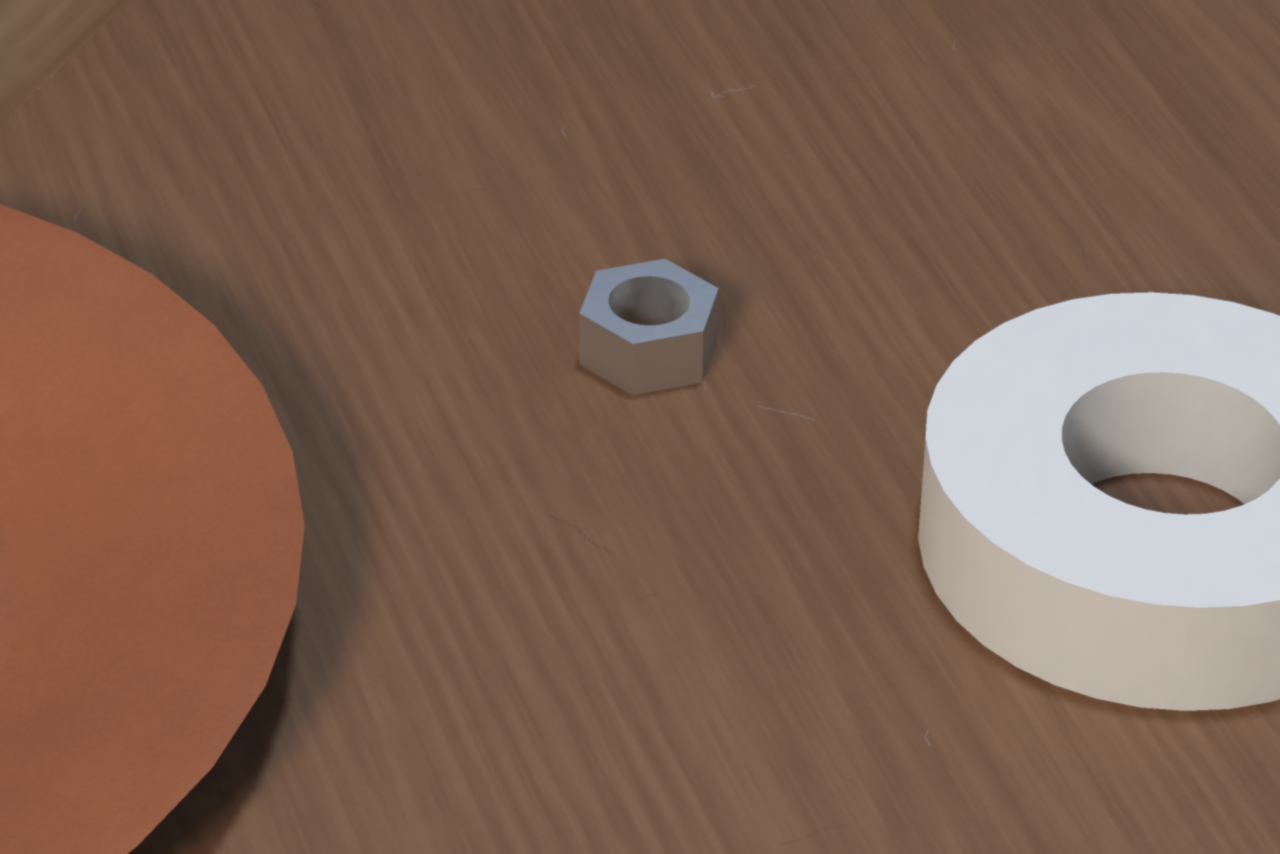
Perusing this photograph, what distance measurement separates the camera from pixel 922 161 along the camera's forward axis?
0.603 meters

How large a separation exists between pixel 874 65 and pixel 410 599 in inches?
6.16

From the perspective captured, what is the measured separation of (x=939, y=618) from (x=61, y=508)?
12.6 cm

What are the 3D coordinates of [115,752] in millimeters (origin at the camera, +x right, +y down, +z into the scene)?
(-68, 42, 473)

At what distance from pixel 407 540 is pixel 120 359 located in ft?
0.169

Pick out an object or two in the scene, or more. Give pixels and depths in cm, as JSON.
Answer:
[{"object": "nut", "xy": [648, 326], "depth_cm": 55.0}]

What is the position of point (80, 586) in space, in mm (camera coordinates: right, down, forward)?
(-78, 22, 507)

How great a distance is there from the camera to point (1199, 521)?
0.502 metres

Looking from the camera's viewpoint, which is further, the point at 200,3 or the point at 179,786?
the point at 200,3

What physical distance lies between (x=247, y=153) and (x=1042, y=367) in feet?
0.487

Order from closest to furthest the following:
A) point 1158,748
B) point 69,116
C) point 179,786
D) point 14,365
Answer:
point 179,786 → point 1158,748 → point 14,365 → point 69,116

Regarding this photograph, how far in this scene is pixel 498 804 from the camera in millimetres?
485

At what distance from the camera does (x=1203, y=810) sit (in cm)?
48.5

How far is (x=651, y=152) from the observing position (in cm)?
60.4

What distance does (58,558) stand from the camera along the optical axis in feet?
1.684

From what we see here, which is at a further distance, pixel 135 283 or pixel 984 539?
pixel 135 283

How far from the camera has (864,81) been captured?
0.621 metres

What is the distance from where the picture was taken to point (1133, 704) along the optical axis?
1.643 feet
